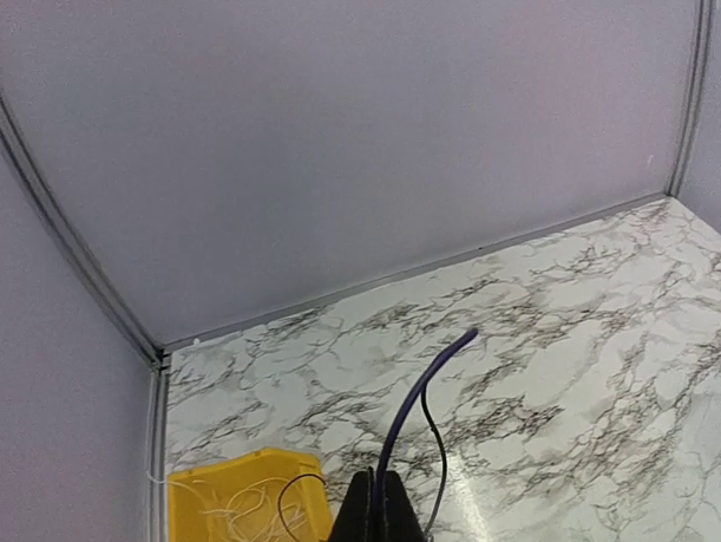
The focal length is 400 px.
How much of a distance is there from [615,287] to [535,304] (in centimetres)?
15.1

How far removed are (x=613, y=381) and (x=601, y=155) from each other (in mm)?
438

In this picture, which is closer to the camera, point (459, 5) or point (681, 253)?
point (459, 5)

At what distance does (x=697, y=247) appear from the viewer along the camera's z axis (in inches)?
22.97

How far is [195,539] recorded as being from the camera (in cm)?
35.6

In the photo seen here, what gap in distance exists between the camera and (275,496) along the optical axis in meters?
0.424

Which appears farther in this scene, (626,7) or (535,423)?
(626,7)

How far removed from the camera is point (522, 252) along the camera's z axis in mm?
672

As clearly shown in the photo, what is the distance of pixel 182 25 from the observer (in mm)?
392

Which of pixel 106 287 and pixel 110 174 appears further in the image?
pixel 106 287

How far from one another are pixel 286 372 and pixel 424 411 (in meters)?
0.218

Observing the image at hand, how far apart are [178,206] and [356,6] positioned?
367 mm

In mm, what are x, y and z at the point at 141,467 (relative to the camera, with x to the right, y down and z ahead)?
(-354, 309, 519)

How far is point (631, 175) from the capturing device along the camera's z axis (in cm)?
69.2

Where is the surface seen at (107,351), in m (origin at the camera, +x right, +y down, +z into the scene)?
(-0.415, 0.128, 0.555)

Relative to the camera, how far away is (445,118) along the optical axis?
54.8cm

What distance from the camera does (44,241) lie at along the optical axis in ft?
1.514

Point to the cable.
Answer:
[418, 390]
